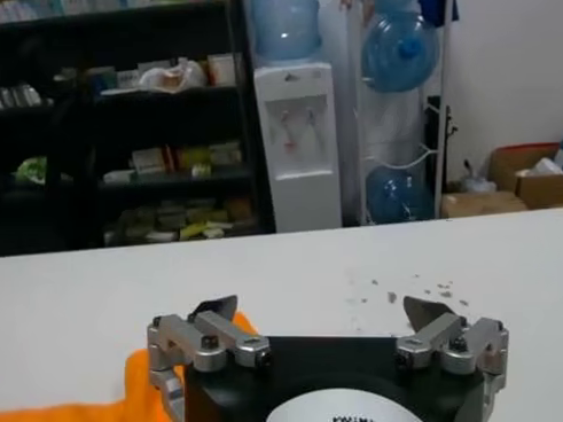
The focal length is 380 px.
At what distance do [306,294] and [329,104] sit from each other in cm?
117.3

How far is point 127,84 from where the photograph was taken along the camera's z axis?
5.384ft

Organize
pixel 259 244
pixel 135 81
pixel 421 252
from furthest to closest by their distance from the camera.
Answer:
1. pixel 135 81
2. pixel 259 244
3. pixel 421 252

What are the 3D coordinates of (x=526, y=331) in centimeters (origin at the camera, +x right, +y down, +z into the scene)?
(21.8, 10.7, 31.8)

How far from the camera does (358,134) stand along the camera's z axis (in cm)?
157.4

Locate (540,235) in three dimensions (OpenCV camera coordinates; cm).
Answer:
(31.7, 3.0, 43.7)

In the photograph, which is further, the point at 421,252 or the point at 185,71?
the point at 185,71

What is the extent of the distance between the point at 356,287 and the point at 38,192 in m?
1.787

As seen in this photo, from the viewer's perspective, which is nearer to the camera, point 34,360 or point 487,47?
point 34,360

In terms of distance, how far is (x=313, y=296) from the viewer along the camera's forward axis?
0.404 metres

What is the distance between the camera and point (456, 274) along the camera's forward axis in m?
0.400

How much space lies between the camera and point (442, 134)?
149.5 cm

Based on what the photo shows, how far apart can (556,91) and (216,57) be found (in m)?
1.602

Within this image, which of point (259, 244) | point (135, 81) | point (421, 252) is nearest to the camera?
point (421, 252)

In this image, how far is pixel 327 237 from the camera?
1.645 feet

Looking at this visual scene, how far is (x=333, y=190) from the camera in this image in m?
1.610

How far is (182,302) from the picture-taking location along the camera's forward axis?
426mm

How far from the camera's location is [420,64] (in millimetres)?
1274

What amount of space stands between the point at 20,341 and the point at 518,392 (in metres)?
0.475

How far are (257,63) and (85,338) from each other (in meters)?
1.411

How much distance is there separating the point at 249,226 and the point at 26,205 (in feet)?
3.102

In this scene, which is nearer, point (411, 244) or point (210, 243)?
point (411, 244)

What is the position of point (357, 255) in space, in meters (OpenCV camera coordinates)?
(0.094, 0.054, 0.460)
